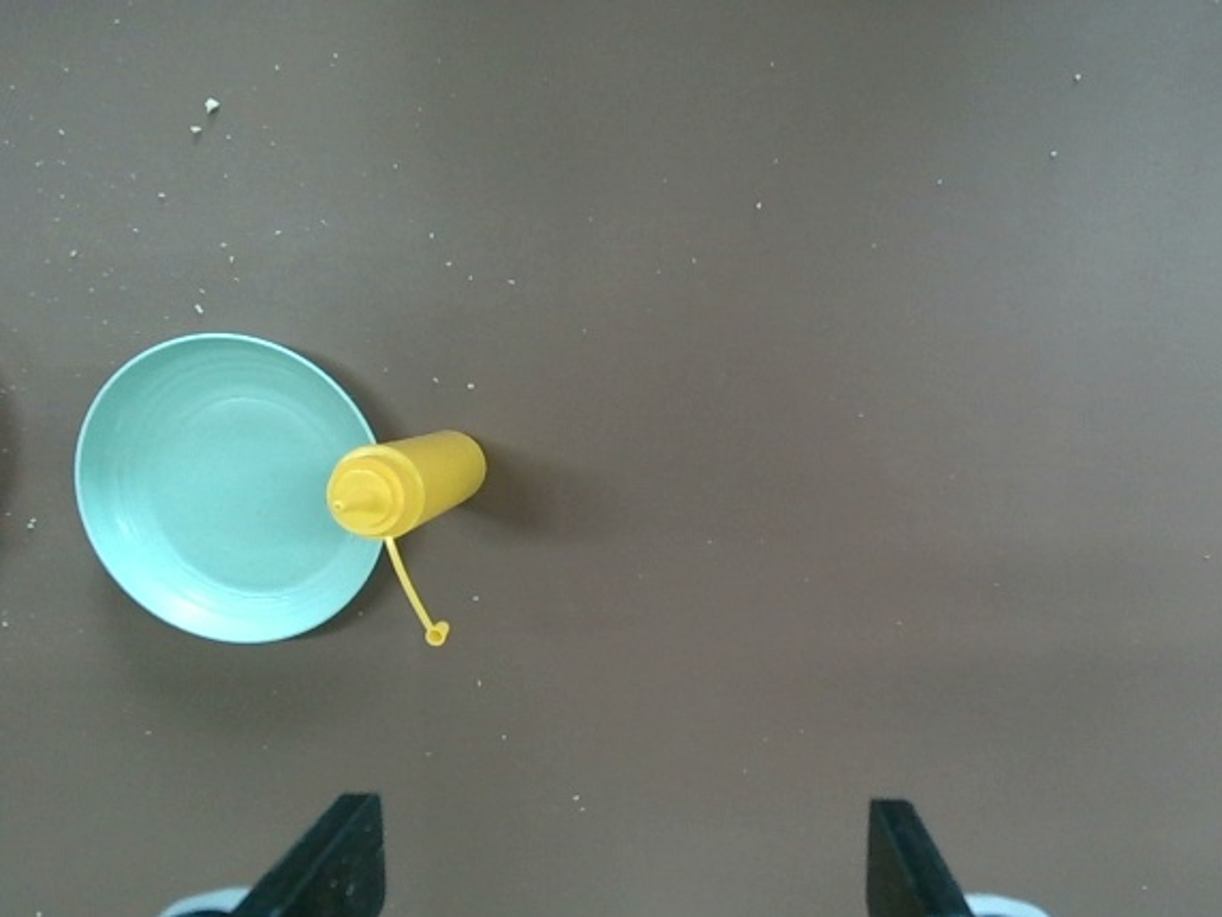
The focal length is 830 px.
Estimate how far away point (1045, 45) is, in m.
0.500
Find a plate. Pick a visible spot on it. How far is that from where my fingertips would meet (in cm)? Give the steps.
Where the fingertips would meet: at (634, 817), depth: about 16.4 cm
Plate: at (216, 437), depth: about 53.5 cm
Ahead = object depth - fingertip depth = 53.5 - 16.4 = 37.1 cm
Right of the fingertips: about -29.7 cm
Down from the fingertips: about -11.2 cm
Straight-line distance = sqrt(ahead^2 + right^2 + down^2) = sqrt(37.1^2 + (-29.7)^2 + (-11.2)^2) = 48.8 cm
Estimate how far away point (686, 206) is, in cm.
51.5
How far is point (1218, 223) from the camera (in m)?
0.519
